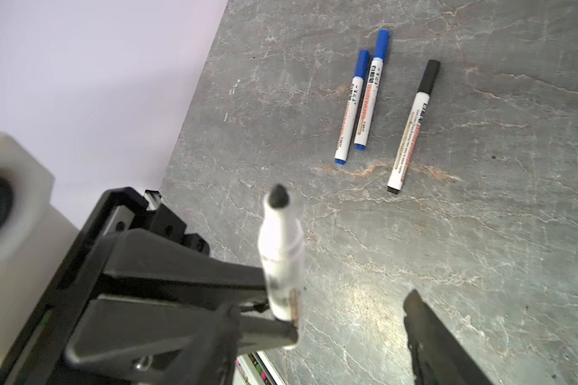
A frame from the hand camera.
- Turning the photo upside down by flipping it top to bottom, on which side would the black-capped white pen at x=414, y=127 appear, right or left?
- Right
- From the camera's view, is it false that the black-capped white pen at x=414, y=127 is to the left of the gripper?
- Yes
